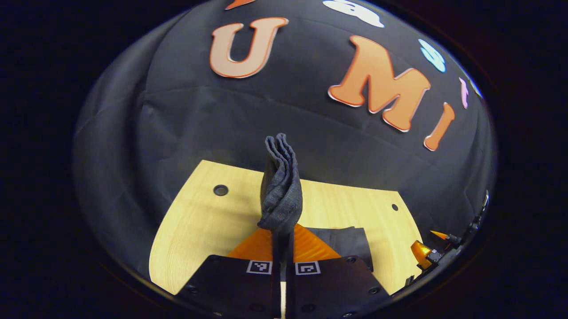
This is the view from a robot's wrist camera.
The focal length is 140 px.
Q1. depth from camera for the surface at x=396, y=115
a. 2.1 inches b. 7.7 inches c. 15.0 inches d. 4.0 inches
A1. c

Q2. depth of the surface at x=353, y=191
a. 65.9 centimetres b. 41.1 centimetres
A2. a

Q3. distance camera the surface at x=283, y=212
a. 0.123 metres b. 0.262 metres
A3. a

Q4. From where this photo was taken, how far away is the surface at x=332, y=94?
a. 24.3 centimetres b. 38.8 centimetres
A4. b

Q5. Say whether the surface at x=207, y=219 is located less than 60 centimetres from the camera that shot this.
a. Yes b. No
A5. a

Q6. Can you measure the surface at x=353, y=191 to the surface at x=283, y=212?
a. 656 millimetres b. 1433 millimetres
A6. a

